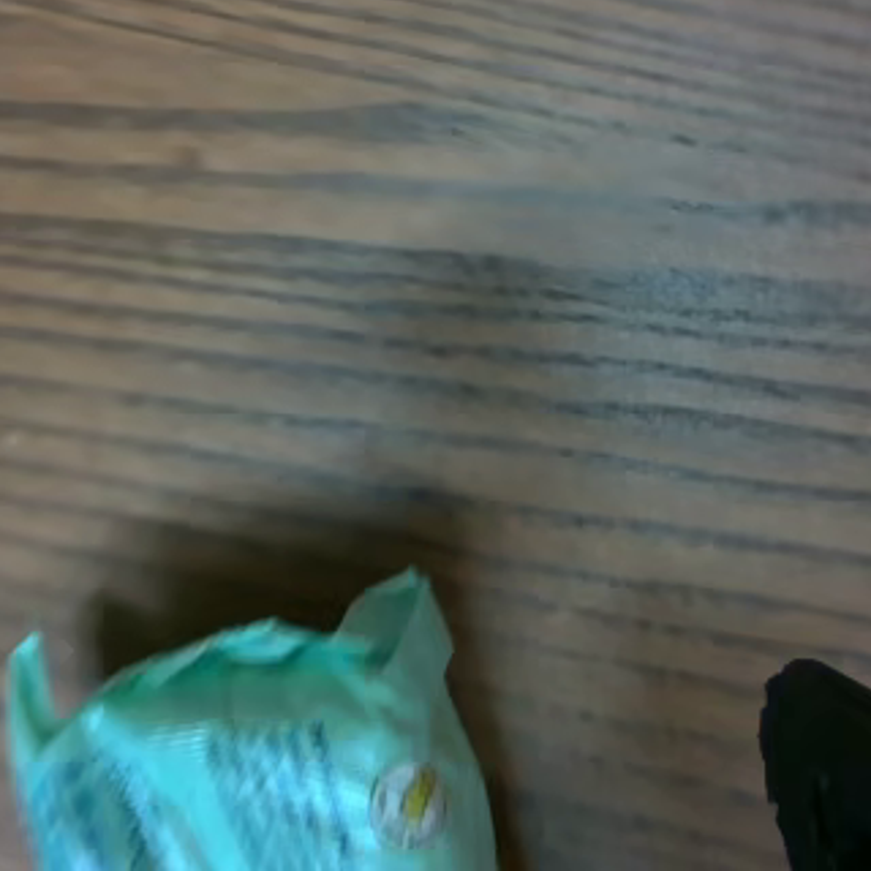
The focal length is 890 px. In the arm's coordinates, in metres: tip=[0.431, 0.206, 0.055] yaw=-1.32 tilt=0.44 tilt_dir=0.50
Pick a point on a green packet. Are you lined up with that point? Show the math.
Green packet: at (265, 752)
Where the gripper would land: (386, 606)
Error right in the image ≈ -0.015 m
Error up in the image ≈ -0.017 m
Image right, in the arm's axes = (cos(yaw), sin(yaw)) = (cos(-1.32), sin(-1.32)) = (0.248, -0.969)
Image up, in the arm's axes = (-sin(yaw), cos(yaw)) = (0.969, 0.248)
Move = error right * image right + error up * image up = -0.015 * (0.248, -0.969) + (-0.017) * (0.969, 0.248) = (-0.020, 0.010) m
New position = tip + move = (0.431, 0.206) + (-0.020, 0.010) = (0.411, 0.216) m
Distance to move = sqrt((-0.020)^2 + 0.010^2) = 0.022 m
Lined up (within 0.02 m)? 0.022 >= 0.02, so no
